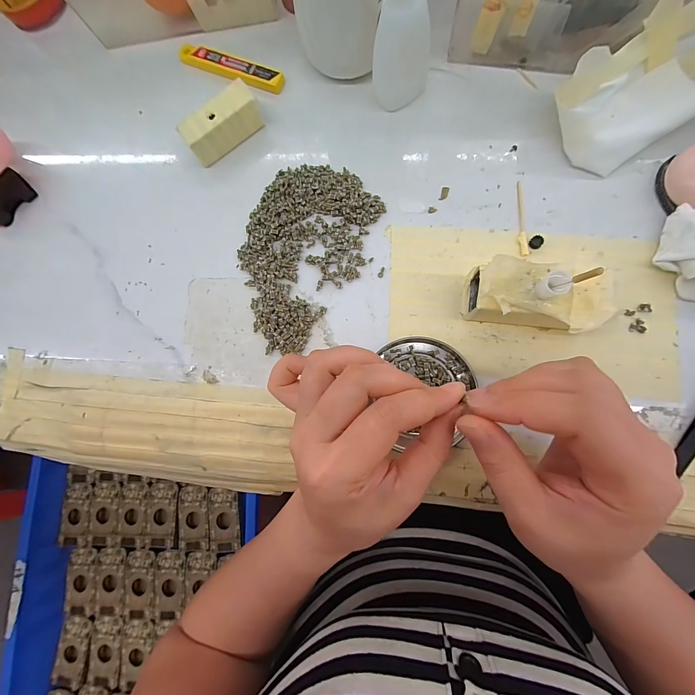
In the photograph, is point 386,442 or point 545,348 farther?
point 545,348

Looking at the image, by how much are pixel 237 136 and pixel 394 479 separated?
0.288m

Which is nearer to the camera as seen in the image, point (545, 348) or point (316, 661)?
point (316, 661)

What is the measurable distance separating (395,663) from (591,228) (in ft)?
1.020

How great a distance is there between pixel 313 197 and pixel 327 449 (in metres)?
0.200

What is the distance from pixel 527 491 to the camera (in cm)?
14.3

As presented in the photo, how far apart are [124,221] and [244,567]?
11.88 inches

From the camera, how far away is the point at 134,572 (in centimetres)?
49.9

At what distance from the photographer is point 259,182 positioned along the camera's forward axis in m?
0.264

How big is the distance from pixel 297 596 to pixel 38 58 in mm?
605

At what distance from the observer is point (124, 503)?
51.6 centimetres

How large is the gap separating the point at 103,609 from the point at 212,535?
20.7cm

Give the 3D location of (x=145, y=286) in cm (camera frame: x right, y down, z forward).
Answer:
(-17.0, -5.1, 26.4)

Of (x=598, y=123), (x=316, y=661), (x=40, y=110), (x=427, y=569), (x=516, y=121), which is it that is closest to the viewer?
(x=316, y=661)

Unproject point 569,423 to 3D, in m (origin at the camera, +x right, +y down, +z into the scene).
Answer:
(0.087, 0.030, 0.123)

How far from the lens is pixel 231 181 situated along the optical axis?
0.268m

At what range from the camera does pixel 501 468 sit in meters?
0.142

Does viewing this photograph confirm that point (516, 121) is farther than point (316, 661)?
Yes

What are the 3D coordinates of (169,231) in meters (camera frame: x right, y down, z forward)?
(-0.151, -0.098, 0.268)

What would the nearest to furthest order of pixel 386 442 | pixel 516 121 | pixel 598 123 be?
1. pixel 386 442
2. pixel 598 123
3. pixel 516 121

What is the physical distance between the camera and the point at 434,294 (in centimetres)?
23.6

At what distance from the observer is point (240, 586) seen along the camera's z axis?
0.241 m

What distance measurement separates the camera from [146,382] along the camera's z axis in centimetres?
25.0
